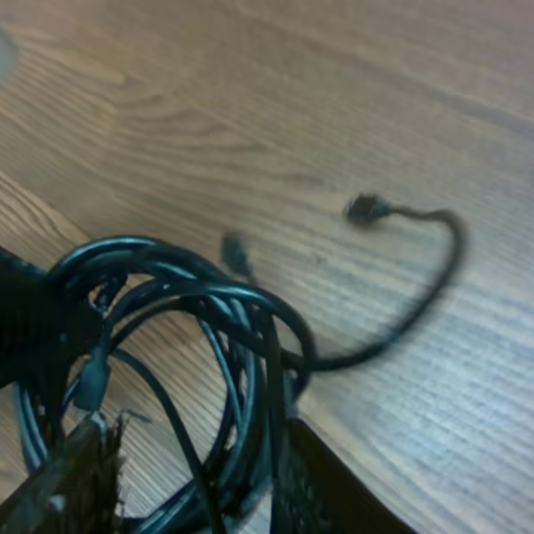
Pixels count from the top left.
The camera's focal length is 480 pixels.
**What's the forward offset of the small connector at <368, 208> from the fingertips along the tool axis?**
0.222 m

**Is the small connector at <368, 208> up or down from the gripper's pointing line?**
down

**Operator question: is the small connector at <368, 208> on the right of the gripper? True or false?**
true

